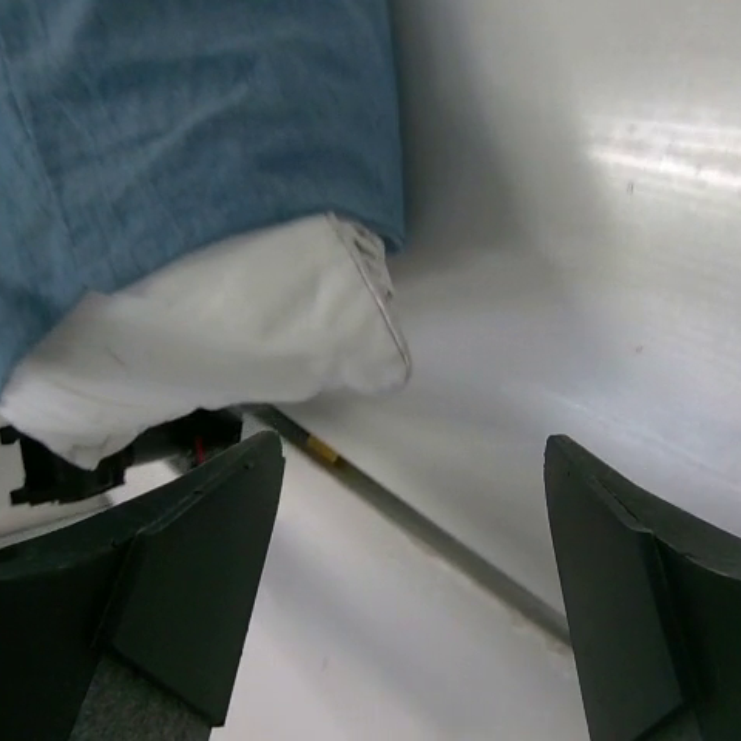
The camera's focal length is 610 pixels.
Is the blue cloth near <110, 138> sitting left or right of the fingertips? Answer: Left
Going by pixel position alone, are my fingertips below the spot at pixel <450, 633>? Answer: No
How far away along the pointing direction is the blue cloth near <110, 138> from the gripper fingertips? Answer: 11 centimeters
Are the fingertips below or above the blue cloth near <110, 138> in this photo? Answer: Below
